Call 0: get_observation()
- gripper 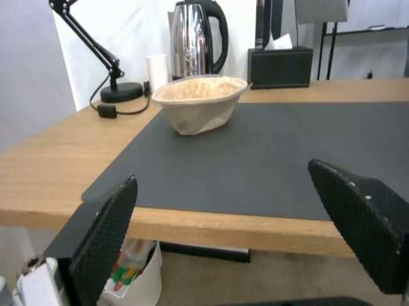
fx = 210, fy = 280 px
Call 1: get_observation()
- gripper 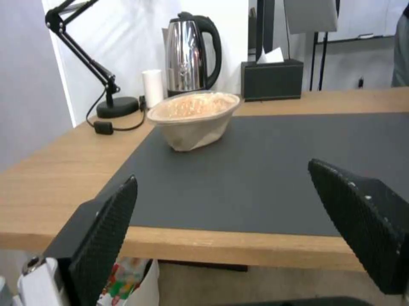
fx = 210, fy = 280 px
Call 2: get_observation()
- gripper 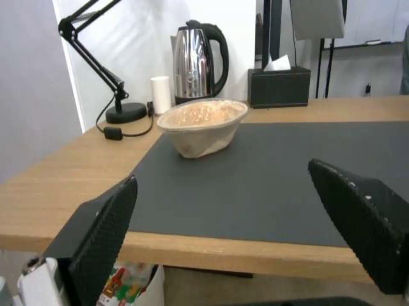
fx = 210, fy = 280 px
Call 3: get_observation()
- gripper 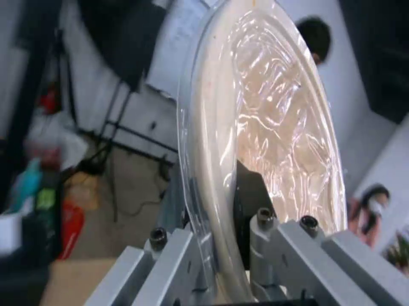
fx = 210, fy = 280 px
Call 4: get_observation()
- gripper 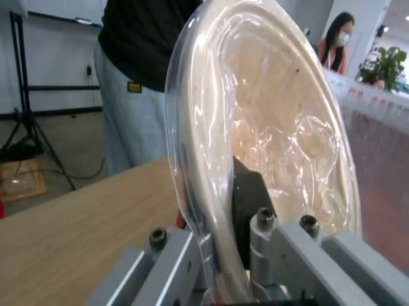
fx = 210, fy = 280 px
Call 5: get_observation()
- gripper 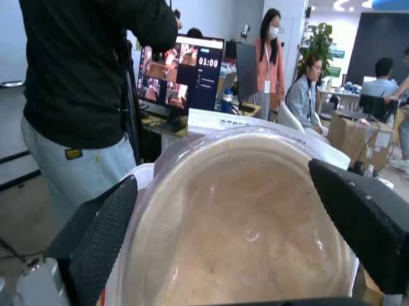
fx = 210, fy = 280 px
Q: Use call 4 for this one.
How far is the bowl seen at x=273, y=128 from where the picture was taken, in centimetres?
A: around 19.6 centimeters
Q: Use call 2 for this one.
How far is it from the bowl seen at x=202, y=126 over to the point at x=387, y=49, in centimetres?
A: around 311.0 centimeters
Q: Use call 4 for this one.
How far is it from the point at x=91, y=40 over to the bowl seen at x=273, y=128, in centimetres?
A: around 262.1 centimeters
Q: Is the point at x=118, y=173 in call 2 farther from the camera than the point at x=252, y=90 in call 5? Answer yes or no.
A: no
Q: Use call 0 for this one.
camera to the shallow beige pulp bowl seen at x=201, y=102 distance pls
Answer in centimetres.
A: around 35.0 centimeters
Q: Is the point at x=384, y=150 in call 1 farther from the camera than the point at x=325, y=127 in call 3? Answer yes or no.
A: yes
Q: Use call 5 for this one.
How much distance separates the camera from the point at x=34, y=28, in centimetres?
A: around 62.3 centimeters
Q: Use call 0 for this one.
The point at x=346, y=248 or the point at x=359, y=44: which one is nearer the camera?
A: the point at x=346, y=248
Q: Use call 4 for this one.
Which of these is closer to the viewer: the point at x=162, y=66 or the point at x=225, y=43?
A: the point at x=225, y=43
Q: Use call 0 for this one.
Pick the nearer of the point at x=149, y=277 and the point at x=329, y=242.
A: the point at x=329, y=242
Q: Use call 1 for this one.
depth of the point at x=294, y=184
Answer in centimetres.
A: around 30.3 centimeters
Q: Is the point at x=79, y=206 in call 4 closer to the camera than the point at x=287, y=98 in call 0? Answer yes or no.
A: yes
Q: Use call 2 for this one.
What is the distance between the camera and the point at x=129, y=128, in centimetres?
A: around 64.4 centimeters
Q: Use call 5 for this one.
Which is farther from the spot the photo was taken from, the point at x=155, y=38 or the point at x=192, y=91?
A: the point at x=192, y=91
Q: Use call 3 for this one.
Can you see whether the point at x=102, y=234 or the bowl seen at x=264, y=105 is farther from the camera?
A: the point at x=102, y=234
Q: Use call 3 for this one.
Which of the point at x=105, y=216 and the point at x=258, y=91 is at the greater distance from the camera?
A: the point at x=105, y=216
